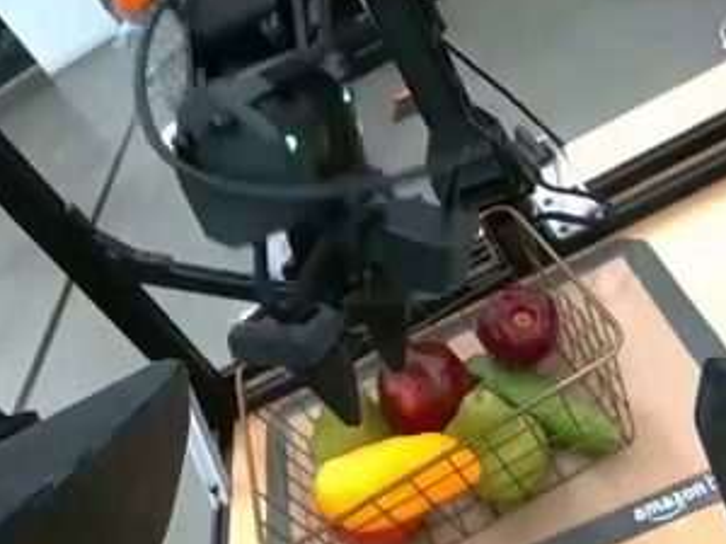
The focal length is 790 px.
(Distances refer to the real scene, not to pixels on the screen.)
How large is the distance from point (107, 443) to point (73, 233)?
661mm

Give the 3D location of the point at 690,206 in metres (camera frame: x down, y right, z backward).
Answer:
(-0.062, 0.308, -0.731)

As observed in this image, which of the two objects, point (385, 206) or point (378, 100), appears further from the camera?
point (378, 100)

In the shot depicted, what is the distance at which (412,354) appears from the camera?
657 millimetres

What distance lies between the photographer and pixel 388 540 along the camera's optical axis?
0.582 meters

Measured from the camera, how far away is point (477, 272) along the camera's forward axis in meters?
0.787

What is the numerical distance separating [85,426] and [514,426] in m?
0.514

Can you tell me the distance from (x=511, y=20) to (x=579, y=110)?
914 mm

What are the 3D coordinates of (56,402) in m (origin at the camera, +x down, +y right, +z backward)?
(0.460, -1.079, -2.763)

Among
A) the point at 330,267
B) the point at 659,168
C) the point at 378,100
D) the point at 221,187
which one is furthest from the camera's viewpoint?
the point at 378,100

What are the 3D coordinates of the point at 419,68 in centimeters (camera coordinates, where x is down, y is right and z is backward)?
(-17.4, 4.9, -66.4)

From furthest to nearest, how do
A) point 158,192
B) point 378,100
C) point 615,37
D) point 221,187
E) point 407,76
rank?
1. point 158,192
2. point 378,100
3. point 615,37
4. point 407,76
5. point 221,187

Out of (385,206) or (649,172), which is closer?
(385,206)

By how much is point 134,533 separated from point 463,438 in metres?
0.490

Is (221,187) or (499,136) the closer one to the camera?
(221,187)

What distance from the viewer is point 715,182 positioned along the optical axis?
73.8 cm

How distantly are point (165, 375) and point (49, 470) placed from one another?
0.027 meters

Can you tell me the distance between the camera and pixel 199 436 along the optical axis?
0.774m

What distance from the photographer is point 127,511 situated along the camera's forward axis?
86 millimetres

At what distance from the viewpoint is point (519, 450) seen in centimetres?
56.5

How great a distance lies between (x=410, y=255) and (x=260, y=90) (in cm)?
12.3

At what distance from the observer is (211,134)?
366 millimetres

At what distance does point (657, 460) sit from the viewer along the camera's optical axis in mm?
563
